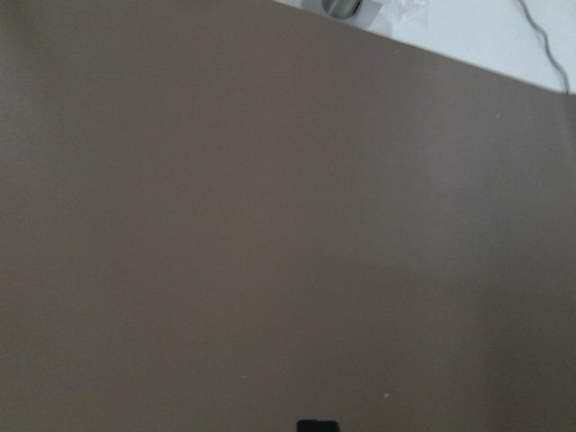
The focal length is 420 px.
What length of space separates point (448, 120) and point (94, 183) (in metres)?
0.406

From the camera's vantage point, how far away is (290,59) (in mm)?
488

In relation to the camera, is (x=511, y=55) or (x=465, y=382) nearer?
(x=465, y=382)

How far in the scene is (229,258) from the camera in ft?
1.335

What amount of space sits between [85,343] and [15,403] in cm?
6.7

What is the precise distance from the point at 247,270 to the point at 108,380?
0.152 metres

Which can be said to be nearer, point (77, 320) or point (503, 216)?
point (77, 320)

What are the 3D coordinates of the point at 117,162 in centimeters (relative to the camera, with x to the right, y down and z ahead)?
(-16.8, -5.5, 41.2)

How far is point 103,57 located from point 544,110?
542mm

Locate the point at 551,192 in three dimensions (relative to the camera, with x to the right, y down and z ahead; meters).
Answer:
(0.321, -0.032, 0.510)

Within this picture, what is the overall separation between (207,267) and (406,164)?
0.252 metres

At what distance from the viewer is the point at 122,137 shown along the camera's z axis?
1.379 feet

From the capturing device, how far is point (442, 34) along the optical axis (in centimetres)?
54.5

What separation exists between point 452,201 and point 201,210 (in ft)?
0.920

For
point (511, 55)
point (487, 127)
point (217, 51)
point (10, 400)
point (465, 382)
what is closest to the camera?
point (10, 400)

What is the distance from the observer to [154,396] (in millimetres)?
360

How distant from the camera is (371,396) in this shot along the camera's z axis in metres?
0.396

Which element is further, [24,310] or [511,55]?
[511,55]

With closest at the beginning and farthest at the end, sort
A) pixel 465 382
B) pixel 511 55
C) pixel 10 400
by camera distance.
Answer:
pixel 10 400, pixel 465 382, pixel 511 55

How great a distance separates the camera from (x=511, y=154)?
20.28 inches

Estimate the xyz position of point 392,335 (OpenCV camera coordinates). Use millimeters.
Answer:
(104, 117, 418)

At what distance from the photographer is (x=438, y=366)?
1.372 ft

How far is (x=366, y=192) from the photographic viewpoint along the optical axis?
459 millimetres
